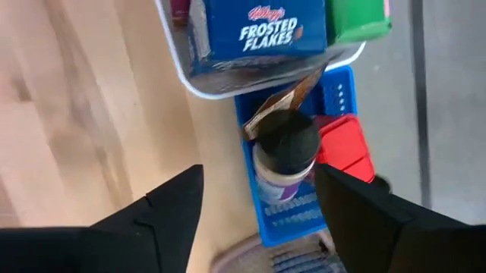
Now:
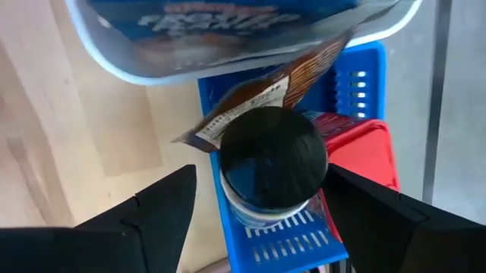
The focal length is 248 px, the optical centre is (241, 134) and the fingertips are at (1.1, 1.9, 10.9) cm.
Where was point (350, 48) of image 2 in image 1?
[329, 71]
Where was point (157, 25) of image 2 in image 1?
[221, 65]
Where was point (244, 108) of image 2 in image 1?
[271, 107]
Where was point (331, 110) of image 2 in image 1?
[322, 113]
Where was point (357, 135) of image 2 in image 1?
[338, 124]
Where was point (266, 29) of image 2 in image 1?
[277, 64]
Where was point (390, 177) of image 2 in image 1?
[364, 152]
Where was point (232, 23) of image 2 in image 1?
[260, 62]
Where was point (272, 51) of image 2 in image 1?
[280, 76]
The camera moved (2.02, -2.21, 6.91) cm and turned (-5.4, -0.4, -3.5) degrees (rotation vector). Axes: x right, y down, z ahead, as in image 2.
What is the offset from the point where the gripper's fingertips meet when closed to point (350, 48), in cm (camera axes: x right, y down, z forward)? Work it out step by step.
Same point in image 1: (329, 71)
Lens distortion: small
With the camera's turn undone = (329, 71) rotated by (5.4, 0.4, 3.5) degrees = (338, 51)
Disparity in x = 338 - 350 = -12 px
Pixels from centre = 338 - 241 = 97 px
Depth = (focal length * move right - pixels from centre * move ahead) / disparity = (248 * 2.02 - 97 * 6.91) / (-12) = (500.96 - 670.27) / (-12) = -169.31 / (-12) = 14.1 cm
Right of the camera = (x - centre x) * depth / focal length = (350 - 241) * 14.1 / 248 = 6.2 cm
Down from the camera = (y - centre y) * depth / focal length = (48 - 134) * 14.1 / 248 = -4.9 cm
From the fingertips = (right, down, depth) - fingertips = (6.2, -4.9, 14.1) - (1.1, 1.9, 10.9) = (5.1, -6.8, 3.2) cm
Between the fingers? no
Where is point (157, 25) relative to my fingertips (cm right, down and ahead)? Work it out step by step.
Same point in image 1: (221, 65)
Lens distortion: small
With the camera's turn undone = (221, 65) rotated by (5.4, 0.4, 3.5) degrees = (227, 38)
Disparity in x = 227 - 157 = 70 px
Pixels from centre = 227 - 241 = -14 px
Depth = (focal length * move right - pixels from centre * move ahead) / disparity = (248 * 2.02 - (-14) * 6.91) / 70 = (500.96 - (-96.74)) / 70 = 597.7 / 70 = 8.5 cm
Right of the camera = (x - centre x) * depth / focal length = (157 - 241) * 8.5 / 248 = -2.9 cm
Down from the camera = (y - centre y) * depth / focal length = (25 - 134) * 8.5 / 248 = -3.7 cm
From the fingertips = (right, down, depth) - fingertips = (-2.9, -3.7, 8.5) - (1.1, 1.9, 10.9) = (-4.0, -5.6, -2.4) cm
Between the fingers? no
